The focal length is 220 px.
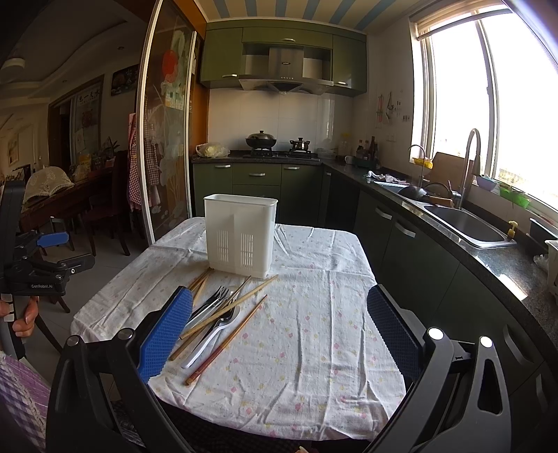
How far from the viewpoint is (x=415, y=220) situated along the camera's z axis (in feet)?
2.152

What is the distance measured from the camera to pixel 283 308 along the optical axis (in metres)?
0.370

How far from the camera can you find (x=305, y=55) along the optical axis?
1.858m

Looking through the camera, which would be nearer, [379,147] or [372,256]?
[372,256]

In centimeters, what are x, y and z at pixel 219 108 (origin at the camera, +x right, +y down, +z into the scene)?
(-68.5, -143.2, 218.3)

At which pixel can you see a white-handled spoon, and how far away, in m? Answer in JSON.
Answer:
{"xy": [209, 338], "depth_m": 0.266}

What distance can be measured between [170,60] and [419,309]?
209.7cm

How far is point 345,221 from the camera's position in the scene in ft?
4.689

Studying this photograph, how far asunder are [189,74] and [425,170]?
2.118m

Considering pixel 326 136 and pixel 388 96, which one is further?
pixel 326 136

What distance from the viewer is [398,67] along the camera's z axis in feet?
4.141

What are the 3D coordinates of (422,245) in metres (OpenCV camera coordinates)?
(0.496, 0.051, 0.613)

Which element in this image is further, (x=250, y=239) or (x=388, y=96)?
(x=388, y=96)

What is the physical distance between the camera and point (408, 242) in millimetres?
705

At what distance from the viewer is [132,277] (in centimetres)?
40.4

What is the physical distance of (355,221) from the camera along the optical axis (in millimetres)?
1257

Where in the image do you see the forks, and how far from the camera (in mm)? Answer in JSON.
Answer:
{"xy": [213, 307], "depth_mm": 359}

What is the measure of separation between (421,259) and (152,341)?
777 mm

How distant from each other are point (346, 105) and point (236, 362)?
2.752 meters
